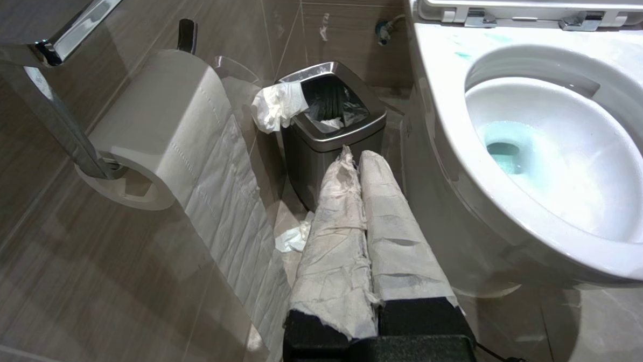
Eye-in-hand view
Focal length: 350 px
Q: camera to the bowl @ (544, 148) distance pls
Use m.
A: 0.656 m
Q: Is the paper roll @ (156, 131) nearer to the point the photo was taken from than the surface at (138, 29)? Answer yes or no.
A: yes
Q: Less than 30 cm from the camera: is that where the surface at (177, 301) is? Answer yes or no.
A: no
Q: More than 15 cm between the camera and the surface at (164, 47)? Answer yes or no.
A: yes
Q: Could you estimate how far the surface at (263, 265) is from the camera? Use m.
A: 0.428 m
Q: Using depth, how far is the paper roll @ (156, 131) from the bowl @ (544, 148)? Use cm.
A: 68.3 cm
